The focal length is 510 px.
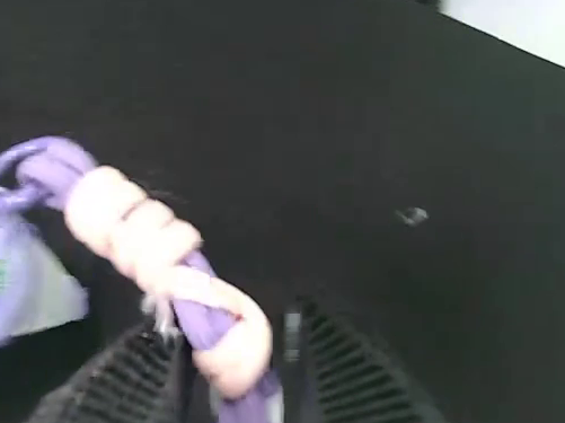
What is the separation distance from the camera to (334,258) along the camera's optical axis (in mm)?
353

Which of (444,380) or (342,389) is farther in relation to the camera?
(444,380)

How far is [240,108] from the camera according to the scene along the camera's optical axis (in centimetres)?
35.0

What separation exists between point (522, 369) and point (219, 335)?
0.341 meters

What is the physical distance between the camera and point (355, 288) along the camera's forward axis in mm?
353

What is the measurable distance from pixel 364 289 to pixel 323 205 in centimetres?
6.5

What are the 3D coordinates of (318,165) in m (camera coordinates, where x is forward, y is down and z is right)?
(0.362, -0.033, 0.025)

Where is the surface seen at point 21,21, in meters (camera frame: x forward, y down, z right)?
(0.319, -0.120, -0.165)

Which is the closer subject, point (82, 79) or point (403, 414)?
point (403, 414)

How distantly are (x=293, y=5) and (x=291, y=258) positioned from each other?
0.610 feet

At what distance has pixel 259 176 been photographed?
1.136 ft

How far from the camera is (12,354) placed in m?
0.285

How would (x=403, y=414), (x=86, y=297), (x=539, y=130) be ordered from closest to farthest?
(x=403, y=414)
(x=86, y=297)
(x=539, y=130)

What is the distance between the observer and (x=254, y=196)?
343 millimetres

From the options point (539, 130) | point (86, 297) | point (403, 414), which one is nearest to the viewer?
point (403, 414)

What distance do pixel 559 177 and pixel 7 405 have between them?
1.393 feet

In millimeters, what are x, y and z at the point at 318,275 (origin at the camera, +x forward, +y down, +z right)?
(347, 44, 24)

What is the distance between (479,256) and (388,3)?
206 millimetres

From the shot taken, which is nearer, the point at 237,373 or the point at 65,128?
the point at 237,373

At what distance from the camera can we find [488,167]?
407mm

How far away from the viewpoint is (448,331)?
0.369m

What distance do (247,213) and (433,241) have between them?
0.142 metres

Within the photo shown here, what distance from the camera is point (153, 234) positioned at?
120 millimetres
